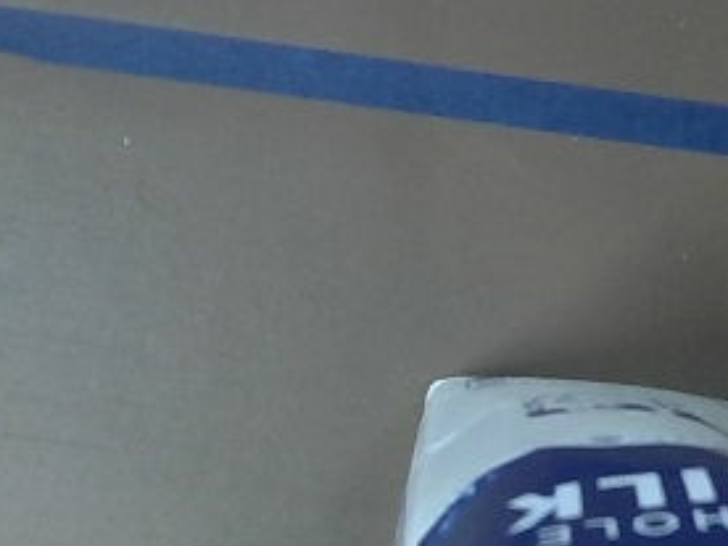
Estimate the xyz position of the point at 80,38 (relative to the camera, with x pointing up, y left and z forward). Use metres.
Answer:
(0.047, 0.057, 0.264)

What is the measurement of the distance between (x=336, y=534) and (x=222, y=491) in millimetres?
27

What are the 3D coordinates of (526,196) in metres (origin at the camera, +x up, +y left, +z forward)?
(0.016, -0.034, 0.254)

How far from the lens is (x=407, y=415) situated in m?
0.27

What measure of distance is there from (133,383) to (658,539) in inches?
6.76

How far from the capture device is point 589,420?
0.575ft

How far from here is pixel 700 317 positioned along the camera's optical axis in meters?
0.25

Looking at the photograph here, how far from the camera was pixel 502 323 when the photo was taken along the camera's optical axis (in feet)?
0.85

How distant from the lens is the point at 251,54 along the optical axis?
259 millimetres

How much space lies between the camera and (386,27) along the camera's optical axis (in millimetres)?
254

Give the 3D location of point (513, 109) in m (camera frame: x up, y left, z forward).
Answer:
(0.033, -0.031, 0.252)

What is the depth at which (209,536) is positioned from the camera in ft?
0.90

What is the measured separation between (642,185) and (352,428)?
0.08m

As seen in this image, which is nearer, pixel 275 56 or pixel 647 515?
pixel 647 515

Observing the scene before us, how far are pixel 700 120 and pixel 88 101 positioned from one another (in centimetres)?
12.6

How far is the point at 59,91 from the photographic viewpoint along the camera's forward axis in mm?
266

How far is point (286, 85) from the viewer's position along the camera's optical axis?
25.9 cm

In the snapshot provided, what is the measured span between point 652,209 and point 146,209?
106 millimetres

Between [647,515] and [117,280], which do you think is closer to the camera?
[647,515]

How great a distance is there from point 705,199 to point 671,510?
5.23 inches
